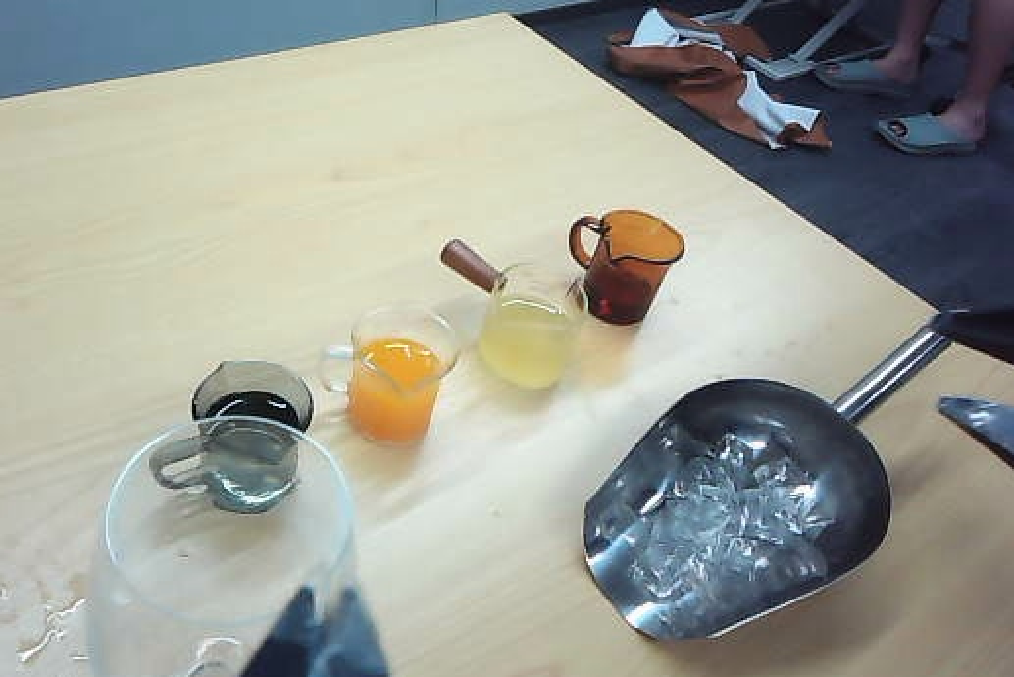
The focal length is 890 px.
Q1. What's the camera's distance to the ice cubes?
A1. 18.6 in.

Q2. Can you tell whether the ice cubes is broader than 8.3 in? Answer yes or no.
A2. No.

Q3. I want to know how far the goblet is from the camera.
A3. 17.0 in.

